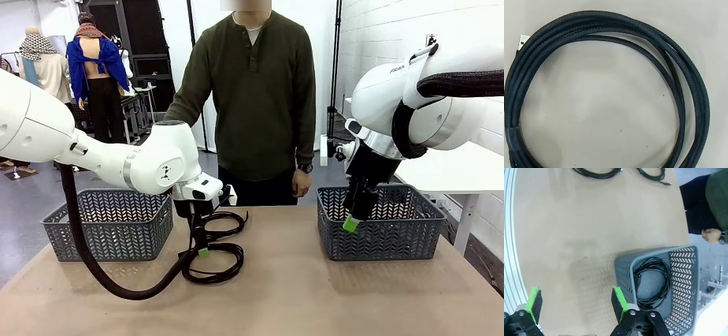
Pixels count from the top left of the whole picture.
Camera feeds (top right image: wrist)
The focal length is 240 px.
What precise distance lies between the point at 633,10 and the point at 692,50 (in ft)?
0.188

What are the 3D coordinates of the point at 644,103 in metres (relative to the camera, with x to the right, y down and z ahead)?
(0.023, 0.016, 0.194)

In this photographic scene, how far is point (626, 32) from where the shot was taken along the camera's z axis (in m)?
0.171

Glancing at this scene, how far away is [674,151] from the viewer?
200 millimetres

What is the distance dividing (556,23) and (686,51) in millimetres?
104

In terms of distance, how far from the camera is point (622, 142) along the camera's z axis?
198 mm

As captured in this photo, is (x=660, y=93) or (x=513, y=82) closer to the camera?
(x=513, y=82)

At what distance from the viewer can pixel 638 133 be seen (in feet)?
0.649

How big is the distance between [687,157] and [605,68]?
0.101 metres

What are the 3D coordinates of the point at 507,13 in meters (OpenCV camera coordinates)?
(-0.084, -0.058, 0.173)

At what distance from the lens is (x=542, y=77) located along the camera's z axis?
18.3 centimetres

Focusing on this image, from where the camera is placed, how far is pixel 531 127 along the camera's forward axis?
0.618ft

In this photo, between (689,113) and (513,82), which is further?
(689,113)

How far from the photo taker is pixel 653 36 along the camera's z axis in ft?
0.548

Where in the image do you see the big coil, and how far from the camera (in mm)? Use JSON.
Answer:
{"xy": [683, 116], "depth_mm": 190}

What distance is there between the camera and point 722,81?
7.79 inches

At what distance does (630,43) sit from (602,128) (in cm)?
7.2
